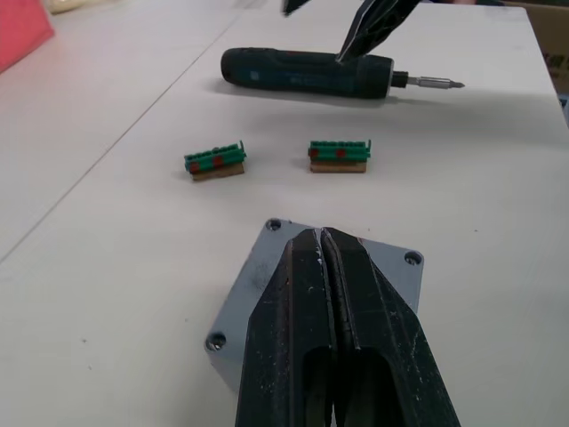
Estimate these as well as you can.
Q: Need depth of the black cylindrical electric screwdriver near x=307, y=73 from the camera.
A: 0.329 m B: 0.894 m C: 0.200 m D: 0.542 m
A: A: 0.329 m
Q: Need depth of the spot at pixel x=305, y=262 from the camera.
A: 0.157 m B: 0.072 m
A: B: 0.072 m
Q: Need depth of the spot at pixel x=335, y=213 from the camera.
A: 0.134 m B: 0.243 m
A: B: 0.243 m
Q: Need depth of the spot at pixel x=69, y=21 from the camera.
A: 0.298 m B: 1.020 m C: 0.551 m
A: C: 0.551 m
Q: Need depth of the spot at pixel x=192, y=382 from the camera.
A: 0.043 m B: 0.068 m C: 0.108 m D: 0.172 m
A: D: 0.172 m
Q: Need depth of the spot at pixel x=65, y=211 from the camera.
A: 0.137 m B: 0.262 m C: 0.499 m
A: B: 0.262 m
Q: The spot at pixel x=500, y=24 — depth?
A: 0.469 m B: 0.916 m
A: A: 0.469 m
